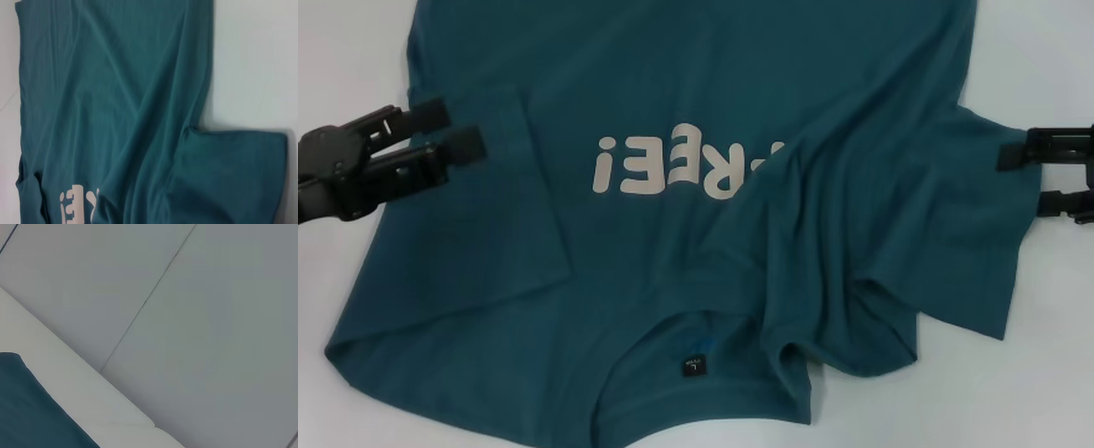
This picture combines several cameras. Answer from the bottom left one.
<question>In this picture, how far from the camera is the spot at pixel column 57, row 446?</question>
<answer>25in</answer>
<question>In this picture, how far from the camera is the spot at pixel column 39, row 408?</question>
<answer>28in</answer>
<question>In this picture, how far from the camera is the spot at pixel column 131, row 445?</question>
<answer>31in</answer>
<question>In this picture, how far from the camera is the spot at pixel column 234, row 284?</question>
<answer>39in</answer>
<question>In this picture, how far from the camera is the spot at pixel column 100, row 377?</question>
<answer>41in</answer>
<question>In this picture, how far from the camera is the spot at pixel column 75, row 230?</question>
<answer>45in</answer>
